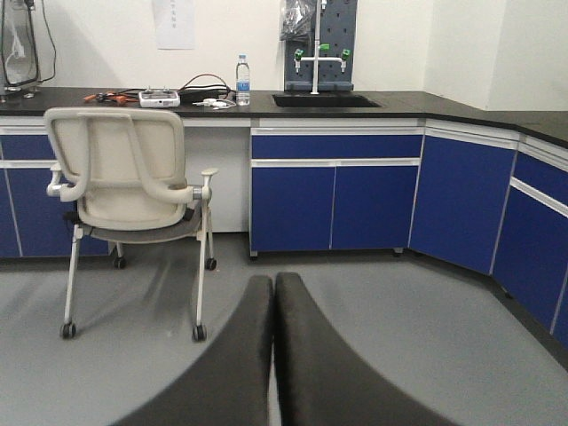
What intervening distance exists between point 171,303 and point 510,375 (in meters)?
1.281

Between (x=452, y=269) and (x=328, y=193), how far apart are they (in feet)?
2.366

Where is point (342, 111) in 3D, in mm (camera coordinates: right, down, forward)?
(297, -363, 1943)

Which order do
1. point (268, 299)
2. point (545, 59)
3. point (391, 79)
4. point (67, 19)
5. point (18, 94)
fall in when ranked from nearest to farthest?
point (268, 299), point (545, 59), point (18, 94), point (67, 19), point (391, 79)

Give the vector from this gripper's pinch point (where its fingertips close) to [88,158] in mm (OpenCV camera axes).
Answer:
(-589, -140, 1267)

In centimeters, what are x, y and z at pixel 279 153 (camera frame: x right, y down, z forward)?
(1.8, -18.0, 195.8)

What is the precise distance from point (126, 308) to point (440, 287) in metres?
1.369

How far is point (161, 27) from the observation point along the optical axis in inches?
93.47

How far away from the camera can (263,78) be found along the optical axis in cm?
253.6

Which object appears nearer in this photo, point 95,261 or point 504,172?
point 504,172

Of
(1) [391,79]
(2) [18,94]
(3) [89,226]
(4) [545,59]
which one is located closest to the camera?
(3) [89,226]

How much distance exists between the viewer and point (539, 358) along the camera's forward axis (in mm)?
1565

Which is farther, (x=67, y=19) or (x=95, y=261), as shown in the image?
(x=67, y=19)

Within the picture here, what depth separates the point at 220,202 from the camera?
2380 millimetres

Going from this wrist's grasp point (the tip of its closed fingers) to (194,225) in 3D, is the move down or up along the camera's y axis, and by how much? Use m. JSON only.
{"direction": "down", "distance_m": 0.091}

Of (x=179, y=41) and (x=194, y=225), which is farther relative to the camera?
(x=179, y=41)

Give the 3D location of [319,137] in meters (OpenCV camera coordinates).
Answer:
(0.199, -0.250, 1.949)

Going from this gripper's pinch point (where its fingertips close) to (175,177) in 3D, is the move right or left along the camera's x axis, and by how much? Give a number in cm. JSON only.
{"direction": "left", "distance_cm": 33.5}

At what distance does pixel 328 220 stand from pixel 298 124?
495 millimetres

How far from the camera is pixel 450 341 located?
1644mm

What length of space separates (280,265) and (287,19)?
1.338 metres

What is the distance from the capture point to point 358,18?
2.505 metres

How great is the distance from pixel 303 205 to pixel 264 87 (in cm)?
86.1

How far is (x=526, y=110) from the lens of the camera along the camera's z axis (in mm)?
2013

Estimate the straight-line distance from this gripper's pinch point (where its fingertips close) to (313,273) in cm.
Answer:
200.8

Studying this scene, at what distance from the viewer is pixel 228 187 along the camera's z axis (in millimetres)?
2353

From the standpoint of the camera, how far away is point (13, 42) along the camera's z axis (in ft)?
6.685
